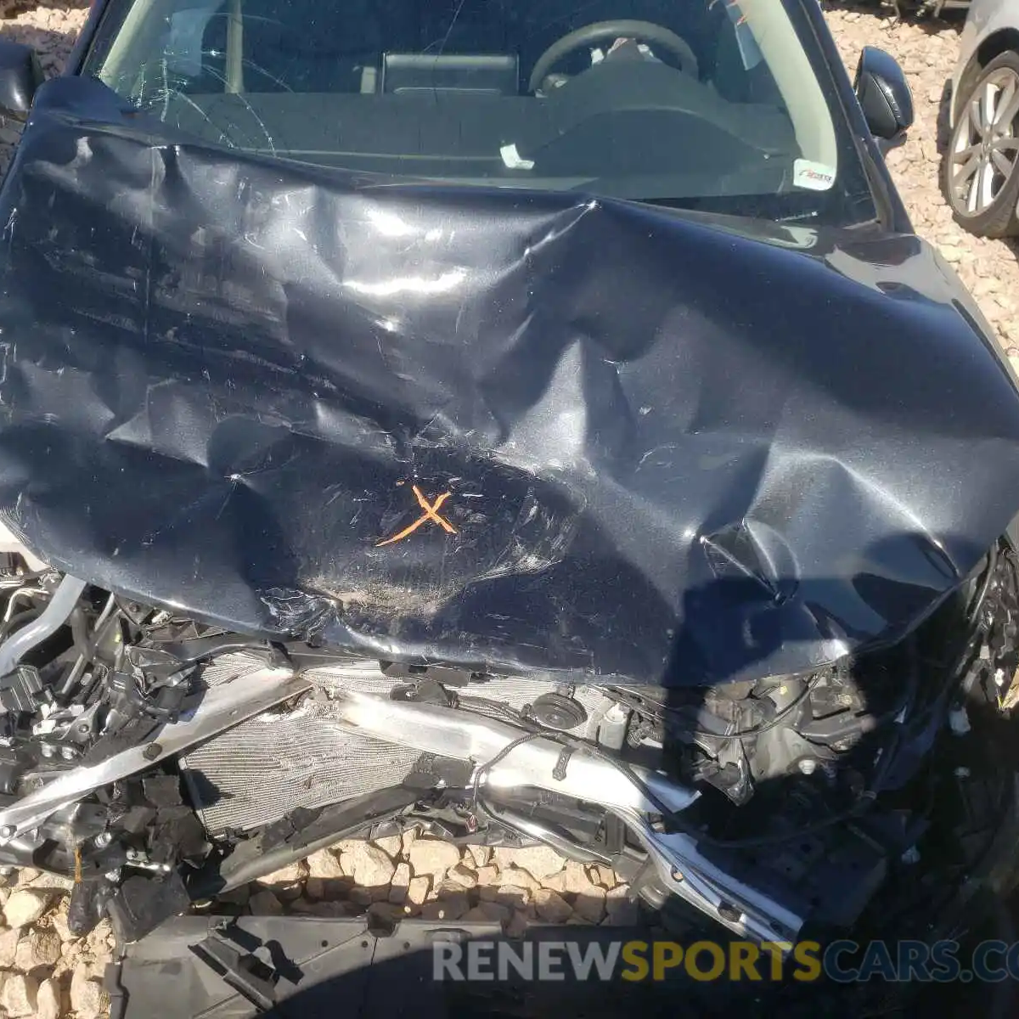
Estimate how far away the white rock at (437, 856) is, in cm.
247.5
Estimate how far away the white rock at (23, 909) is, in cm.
229.7
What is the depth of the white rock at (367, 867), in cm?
244.9
